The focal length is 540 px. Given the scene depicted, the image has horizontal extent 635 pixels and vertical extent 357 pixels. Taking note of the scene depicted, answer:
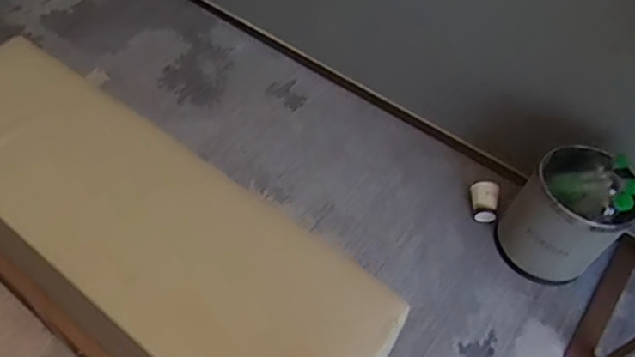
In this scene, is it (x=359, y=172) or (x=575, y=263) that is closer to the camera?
(x=575, y=263)

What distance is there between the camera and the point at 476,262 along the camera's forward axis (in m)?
1.443

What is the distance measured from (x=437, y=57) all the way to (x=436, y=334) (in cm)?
71.1

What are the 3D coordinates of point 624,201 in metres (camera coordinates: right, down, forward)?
(0.646, 0.050, 1.214)

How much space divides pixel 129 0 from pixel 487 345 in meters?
1.578

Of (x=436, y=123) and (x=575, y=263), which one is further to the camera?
(x=436, y=123)

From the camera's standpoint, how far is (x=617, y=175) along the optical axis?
4.376 ft

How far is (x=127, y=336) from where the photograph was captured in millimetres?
799

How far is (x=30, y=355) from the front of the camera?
3.724 feet

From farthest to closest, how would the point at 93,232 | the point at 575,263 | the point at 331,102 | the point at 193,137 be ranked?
the point at 331,102 → the point at 193,137 → the point at 575,263 → the point at 93,232

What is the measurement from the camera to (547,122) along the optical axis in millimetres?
1413

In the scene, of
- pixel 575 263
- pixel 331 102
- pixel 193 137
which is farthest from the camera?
pixel 331 102

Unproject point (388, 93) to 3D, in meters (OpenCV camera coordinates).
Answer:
(0.218, -0.263, 1.722)

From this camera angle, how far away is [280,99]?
171.1 centimetres

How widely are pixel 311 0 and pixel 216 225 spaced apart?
111.5 cm

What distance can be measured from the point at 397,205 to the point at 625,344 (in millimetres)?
612

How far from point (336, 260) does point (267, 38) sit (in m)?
1.175

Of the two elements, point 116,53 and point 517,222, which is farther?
point 116,53

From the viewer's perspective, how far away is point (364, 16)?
1.597 metres

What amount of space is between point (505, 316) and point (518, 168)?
1.586 feet

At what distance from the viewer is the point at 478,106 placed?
152.7cm

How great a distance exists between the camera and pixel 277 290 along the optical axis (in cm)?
80.6

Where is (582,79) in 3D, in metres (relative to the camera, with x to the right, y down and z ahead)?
(0.554, -0.207, 1.209)
